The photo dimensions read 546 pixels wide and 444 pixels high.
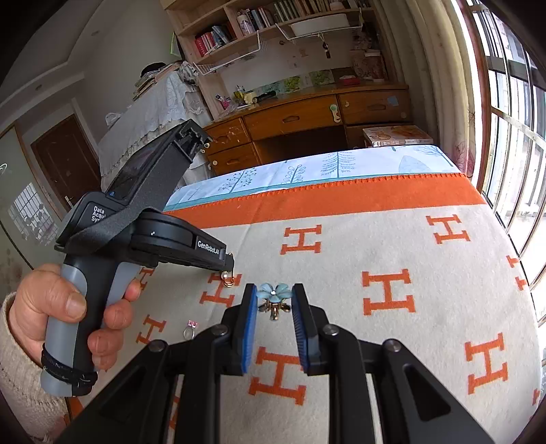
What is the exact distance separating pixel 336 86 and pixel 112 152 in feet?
6.56

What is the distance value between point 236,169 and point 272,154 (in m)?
0.23

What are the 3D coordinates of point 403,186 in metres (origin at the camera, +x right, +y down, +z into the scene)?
(0.180, -0.068, 0.244)

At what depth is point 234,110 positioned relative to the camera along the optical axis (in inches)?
46.05

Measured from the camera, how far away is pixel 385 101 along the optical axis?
686 mm

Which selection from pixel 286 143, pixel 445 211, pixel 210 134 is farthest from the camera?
pixel 286 143

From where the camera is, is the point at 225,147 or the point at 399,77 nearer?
the point at 399,77

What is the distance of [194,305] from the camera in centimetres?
22.1

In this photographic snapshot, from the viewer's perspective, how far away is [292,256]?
0.23 metres

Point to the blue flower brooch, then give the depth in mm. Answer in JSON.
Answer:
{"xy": [273, 292], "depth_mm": 122}

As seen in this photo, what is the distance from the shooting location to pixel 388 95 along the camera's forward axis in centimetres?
65.9

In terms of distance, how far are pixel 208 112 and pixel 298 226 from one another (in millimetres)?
1403

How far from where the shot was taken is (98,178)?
2.29 m

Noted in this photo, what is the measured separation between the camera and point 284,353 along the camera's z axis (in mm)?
151

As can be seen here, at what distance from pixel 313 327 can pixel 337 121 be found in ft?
3.24

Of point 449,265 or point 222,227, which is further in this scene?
point 222,227

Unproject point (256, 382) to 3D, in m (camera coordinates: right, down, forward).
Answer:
(-0.014, 0.118, 0.138)

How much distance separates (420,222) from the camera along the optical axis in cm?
19.2
